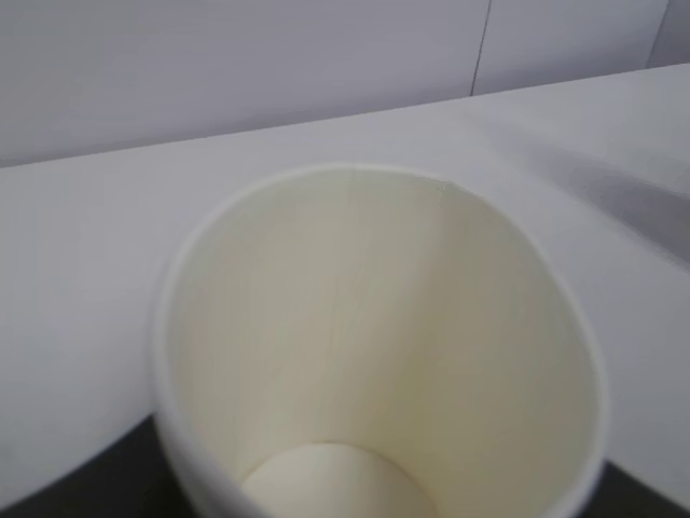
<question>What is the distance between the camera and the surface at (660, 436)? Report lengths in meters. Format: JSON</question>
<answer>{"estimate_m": 0.166}</answer>
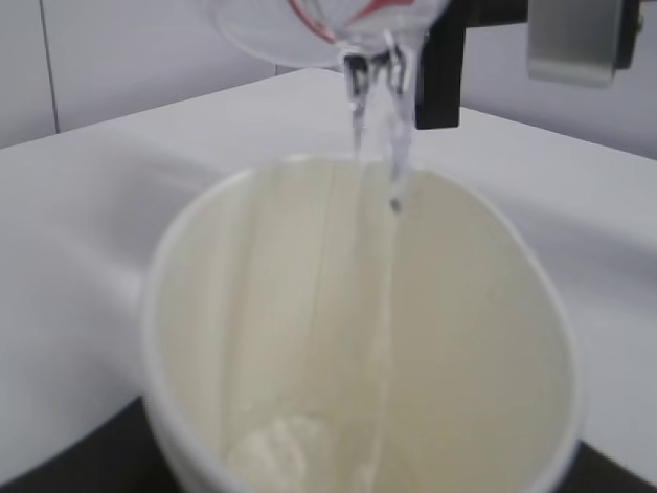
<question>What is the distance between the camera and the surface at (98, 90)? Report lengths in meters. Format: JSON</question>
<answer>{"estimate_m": 0.437}</answer>
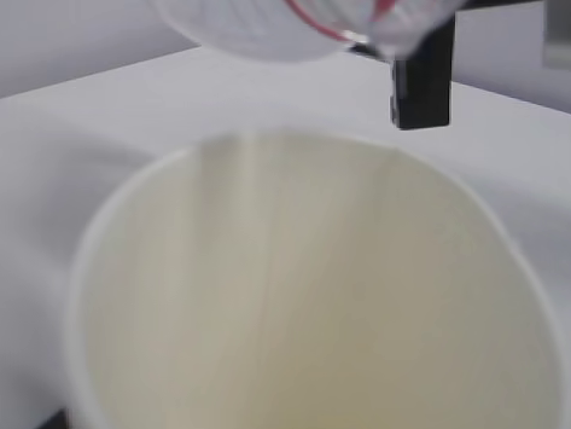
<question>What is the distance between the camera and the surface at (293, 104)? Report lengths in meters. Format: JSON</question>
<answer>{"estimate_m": 0.496}</answer>
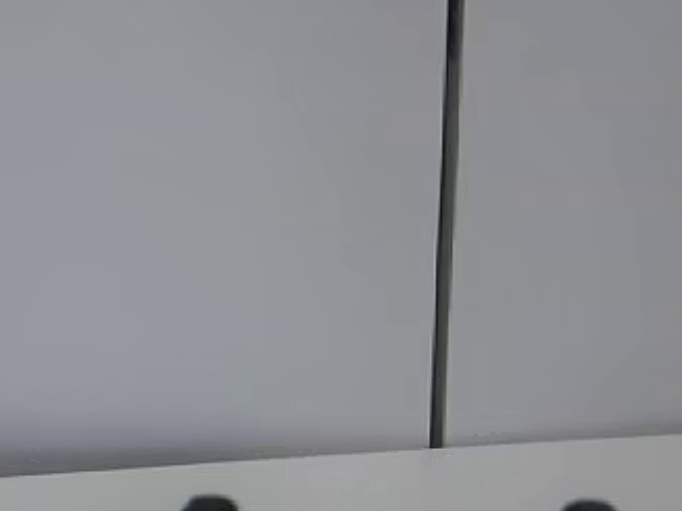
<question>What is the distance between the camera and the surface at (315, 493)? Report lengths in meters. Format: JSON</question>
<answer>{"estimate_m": 0.558}</answer>
